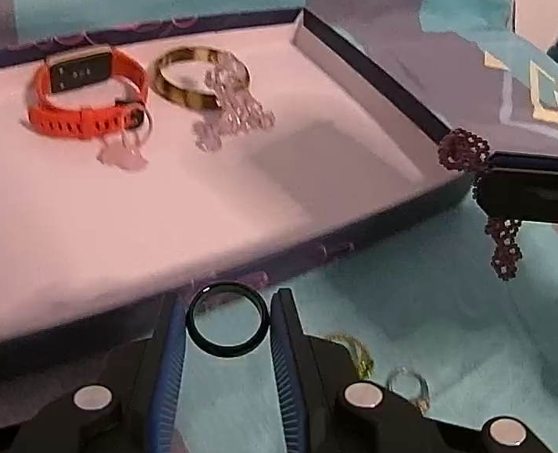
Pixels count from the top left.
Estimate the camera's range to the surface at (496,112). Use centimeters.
The surface at (496,112) sits about 36.2 cm away.
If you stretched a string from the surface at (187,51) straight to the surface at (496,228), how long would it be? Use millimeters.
230 mm or so.
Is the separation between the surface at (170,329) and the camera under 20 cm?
yes
